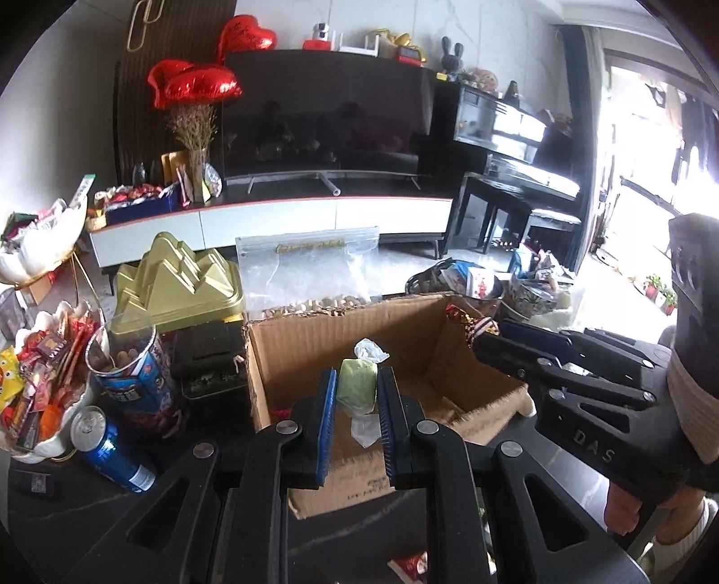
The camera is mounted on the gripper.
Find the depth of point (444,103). 123.7 cm
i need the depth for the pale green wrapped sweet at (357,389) 12.1 cm
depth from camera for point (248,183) 127.6 cm
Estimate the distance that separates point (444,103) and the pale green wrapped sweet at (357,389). 173.4 cm
